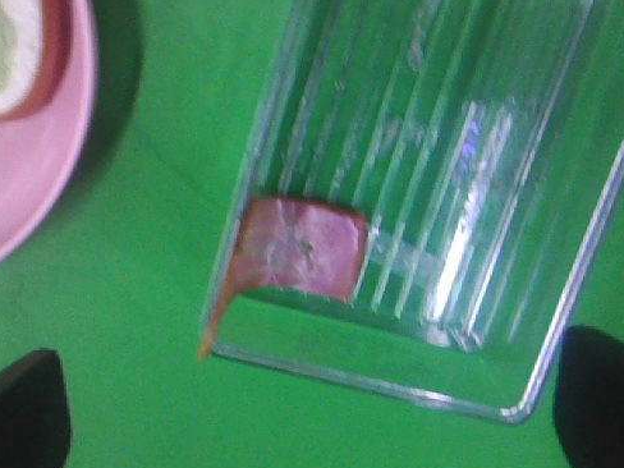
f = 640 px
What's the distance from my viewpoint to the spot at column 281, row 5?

The depth is 261 mm.

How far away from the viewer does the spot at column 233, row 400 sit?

About 308 mm.

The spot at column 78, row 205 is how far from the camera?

280 mm, roughly.

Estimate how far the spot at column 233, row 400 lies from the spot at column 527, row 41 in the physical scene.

Roughly 209 mm.

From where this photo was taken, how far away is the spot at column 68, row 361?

Depth: 299 mm.

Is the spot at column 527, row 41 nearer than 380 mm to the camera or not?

Yep

